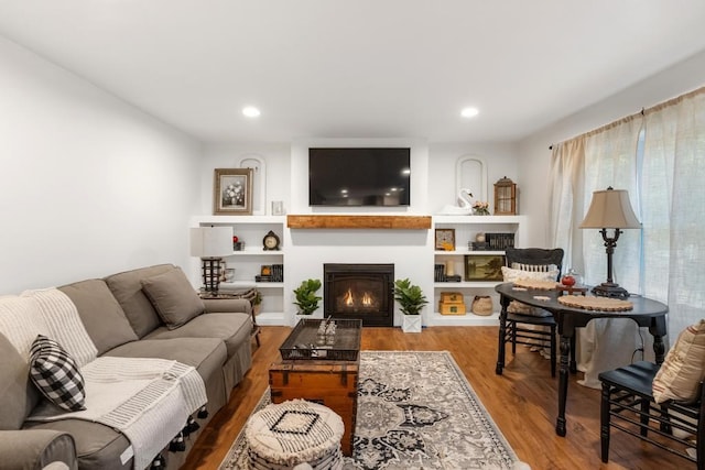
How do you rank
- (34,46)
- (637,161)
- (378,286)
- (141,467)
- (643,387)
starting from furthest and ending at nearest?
(378,286) → (637,161) → (34,46) → (643,387) → (141,467)

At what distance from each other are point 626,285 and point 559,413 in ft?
4.34

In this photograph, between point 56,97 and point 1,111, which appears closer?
point 1,111

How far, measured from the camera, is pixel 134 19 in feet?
6.31

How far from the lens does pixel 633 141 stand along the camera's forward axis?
2.73 metres

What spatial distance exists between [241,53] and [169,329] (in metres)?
2.11

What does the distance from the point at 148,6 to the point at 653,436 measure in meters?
3.86

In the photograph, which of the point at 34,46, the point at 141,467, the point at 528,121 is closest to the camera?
the point at 141,467

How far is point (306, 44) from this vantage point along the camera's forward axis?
220cm

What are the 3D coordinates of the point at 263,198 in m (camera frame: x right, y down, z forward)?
(-1.22, -0.50, 4.79)

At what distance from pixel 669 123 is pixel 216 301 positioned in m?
3.84

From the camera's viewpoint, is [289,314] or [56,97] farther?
[289,314]

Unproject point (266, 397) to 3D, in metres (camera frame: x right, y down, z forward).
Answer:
(-0.66, 1.24, 2.65)

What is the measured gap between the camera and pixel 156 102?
3.25 m

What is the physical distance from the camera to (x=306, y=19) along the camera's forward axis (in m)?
1.94

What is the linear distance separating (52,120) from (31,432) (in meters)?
2.16

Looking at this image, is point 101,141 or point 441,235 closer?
point 101,141

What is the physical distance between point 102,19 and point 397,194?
3.28 meters

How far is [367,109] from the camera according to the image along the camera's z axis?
3.44 metres

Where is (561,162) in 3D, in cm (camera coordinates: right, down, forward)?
(220, -77, 368)

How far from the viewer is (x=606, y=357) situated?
288 cm

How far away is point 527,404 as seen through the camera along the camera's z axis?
2.56 m

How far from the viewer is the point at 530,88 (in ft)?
9.48
